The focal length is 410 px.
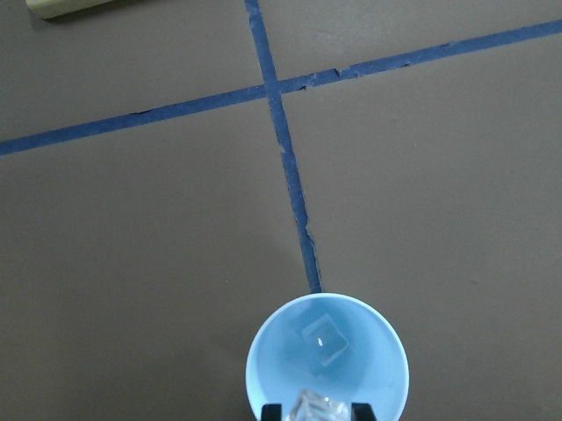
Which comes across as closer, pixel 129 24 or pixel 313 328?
pixel 313 328

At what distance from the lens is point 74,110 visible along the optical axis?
294mm

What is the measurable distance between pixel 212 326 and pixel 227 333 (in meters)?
0.012

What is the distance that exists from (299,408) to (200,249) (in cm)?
13.6

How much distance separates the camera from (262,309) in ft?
0.916

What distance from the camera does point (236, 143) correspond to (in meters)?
0.290

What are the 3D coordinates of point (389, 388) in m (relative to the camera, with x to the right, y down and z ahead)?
(0.056, 0.093, 0.210)

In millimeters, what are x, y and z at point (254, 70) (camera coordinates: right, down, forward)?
(-20, -101, 295)

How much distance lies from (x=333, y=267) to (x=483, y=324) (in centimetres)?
10.9

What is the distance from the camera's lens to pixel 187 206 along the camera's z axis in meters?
0.286

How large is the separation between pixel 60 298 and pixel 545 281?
336mm

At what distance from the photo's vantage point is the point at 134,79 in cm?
29.5

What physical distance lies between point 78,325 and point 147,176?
4.45 inches

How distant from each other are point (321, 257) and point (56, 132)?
0.690 feet

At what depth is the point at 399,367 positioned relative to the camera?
7.96 inches

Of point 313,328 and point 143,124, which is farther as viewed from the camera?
point 143,124

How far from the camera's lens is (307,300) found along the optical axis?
203mm

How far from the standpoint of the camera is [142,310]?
28.0cm

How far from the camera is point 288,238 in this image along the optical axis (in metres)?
0.284

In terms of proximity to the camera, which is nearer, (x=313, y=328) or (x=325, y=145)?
(x=313, y=328)

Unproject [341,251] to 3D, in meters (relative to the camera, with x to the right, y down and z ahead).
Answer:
(0.041, 0.029, 0.282)
